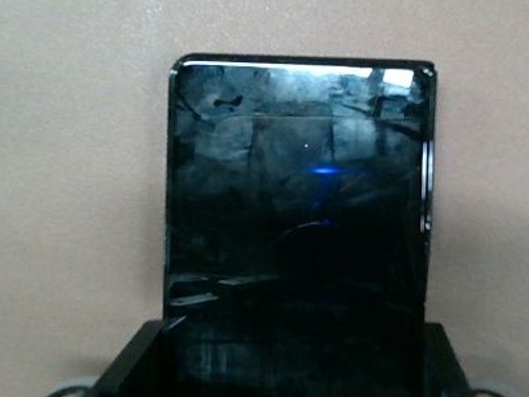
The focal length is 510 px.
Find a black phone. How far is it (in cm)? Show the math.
Pixel: (302, 157)
Edges: (165, 262), (425, 270)
Apparent size = √((425 - 165)² + (270 - 262)²) = 260 px
Actual size ≈ 6.9 cm
Depth = focal length · actual size / apparent size = 510 · 6.9 / 260 = 13.5 cm
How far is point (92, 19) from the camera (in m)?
0.145
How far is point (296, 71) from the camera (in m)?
0.133
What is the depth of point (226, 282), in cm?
13.6
